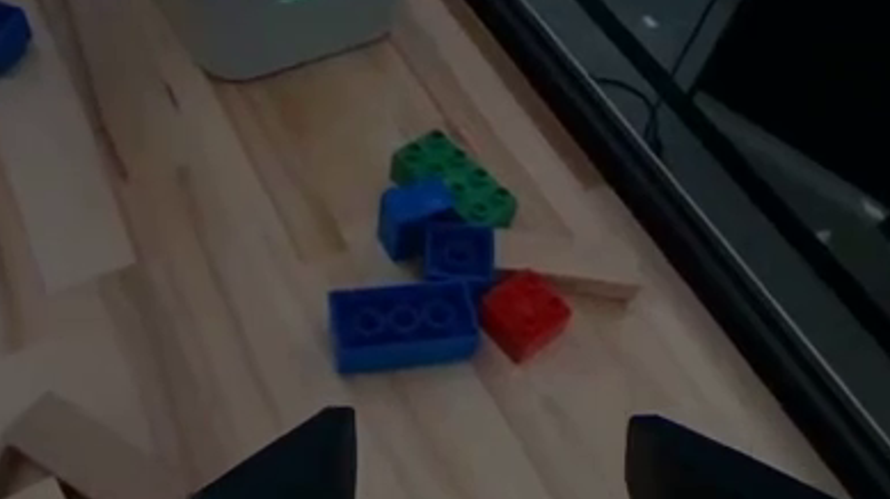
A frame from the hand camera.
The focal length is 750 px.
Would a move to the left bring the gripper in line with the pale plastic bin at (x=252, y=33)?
Yes.

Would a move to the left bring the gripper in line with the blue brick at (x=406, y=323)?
Yes.

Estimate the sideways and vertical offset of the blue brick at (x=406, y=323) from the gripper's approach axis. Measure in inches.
0.8 in left, 2.6 in down.

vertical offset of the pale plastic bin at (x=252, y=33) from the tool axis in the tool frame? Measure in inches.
2.2 in up.

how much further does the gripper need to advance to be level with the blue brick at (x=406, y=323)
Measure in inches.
8.5 in.

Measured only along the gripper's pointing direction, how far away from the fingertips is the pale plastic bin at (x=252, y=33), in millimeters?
324 mm.

